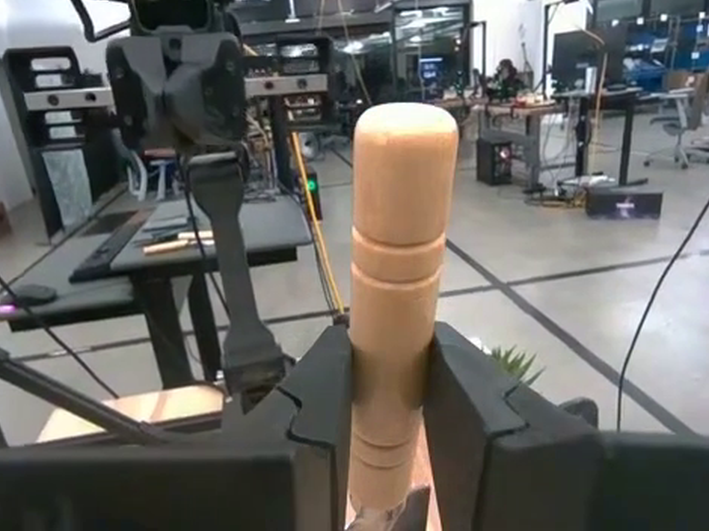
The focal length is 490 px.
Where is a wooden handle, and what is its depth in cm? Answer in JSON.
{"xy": [406, 133], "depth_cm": 7.3}
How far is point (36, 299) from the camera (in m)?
1.117
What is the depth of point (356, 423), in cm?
10.3
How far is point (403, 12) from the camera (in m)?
5.859
